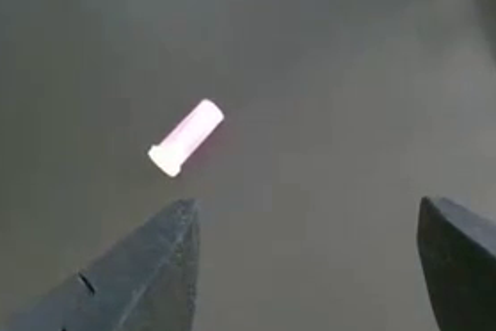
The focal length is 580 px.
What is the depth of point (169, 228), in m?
0.092
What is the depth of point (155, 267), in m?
0.077
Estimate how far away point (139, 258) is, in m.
0.080
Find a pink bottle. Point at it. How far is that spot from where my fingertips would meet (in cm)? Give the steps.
Where the fingertips would meet: pixel (324, 228), depth ≈ 10.9 cm
Pink bottle: pixel (171, 152), depth ≈ 44.8 cm
Ahead = object depth - fingertip depth = 44.8 - 10.9 = 33.9 cm
Right of the fingertips ≈ -8.4 cm
Down from the fingertips ≈ -0.1 cm
Distance = √(ahead² + right² + down²) = √(33.9² + (-8.4)² + (-0.1)²) = 34.9 cm
